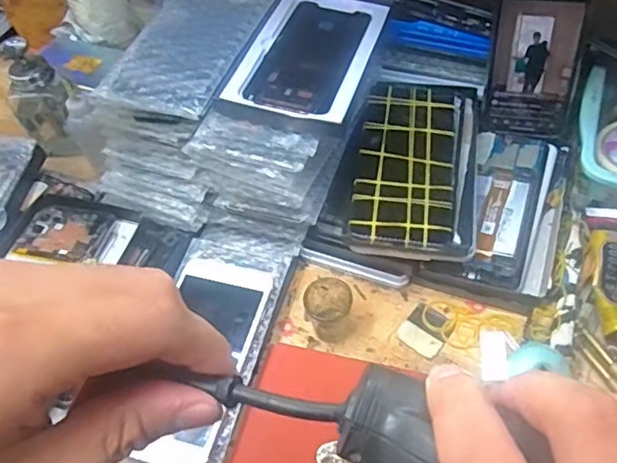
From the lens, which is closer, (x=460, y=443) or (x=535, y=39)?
(x=460, y=443)

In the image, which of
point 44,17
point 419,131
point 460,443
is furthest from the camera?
point 44,17

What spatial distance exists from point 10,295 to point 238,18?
34.7 centimetres

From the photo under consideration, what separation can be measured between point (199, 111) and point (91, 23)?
1.127 ft

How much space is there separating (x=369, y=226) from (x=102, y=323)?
280mm

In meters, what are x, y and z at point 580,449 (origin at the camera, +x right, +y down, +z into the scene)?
(0.076, 0.061, 0.159)

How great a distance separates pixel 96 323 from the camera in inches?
6.93

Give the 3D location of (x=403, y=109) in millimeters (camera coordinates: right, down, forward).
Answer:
(82, -105, 492)

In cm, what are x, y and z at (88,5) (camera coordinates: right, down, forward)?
(-24.3, -25.2, 65.1)

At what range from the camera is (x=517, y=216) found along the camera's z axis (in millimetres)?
474

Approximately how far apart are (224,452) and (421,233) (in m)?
0.208

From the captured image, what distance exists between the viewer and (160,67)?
0.436 m

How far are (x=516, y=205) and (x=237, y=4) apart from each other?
11.25 inches

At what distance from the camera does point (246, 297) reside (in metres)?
0.458

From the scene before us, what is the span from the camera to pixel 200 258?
0.492m

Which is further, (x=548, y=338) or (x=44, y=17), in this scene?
(x=44, y=17)

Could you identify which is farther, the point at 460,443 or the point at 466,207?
the point at 466,207

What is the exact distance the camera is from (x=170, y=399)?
0.197 meters

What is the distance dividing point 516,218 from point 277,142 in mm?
211

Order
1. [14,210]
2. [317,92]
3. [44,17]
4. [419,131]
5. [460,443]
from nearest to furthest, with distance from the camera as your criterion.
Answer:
[460,443]
[317,92]
[419,131]
[14,210]
[44,17]

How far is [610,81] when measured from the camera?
1.795ft

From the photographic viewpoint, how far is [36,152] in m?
0.552

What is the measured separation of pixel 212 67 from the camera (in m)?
0.434
